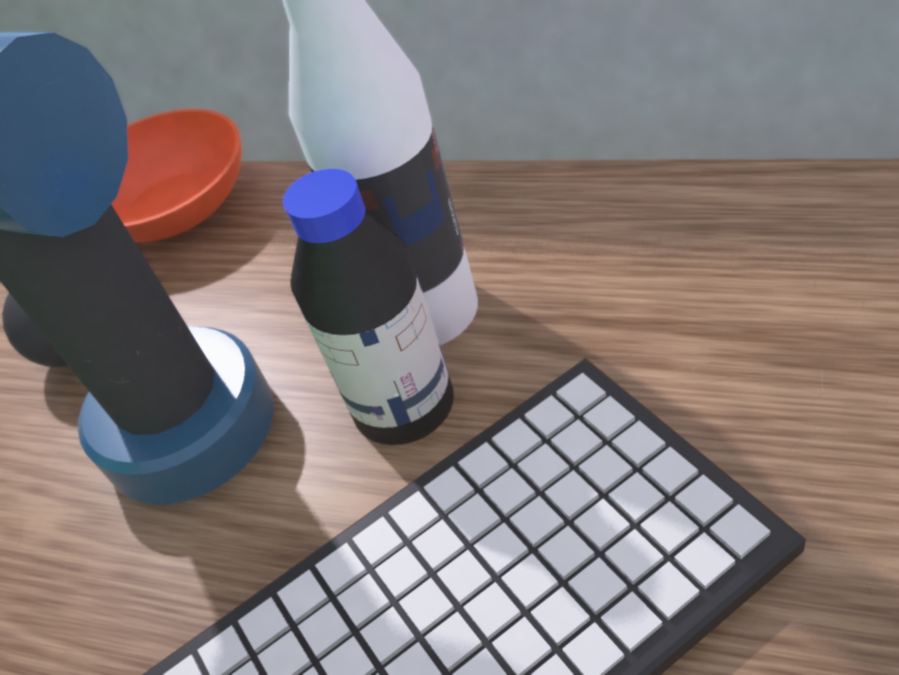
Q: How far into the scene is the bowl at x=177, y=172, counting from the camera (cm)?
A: About 62.3 cm.
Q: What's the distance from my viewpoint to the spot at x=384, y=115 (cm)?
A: About 36.9 cm.
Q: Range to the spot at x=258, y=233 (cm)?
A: About 56.5 cm.
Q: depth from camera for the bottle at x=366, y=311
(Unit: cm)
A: About 36.4 cm.
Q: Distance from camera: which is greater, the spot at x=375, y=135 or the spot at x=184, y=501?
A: The spot at x=184, y=501.
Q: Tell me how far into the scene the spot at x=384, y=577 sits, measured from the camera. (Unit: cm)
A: About 36.6 cm.
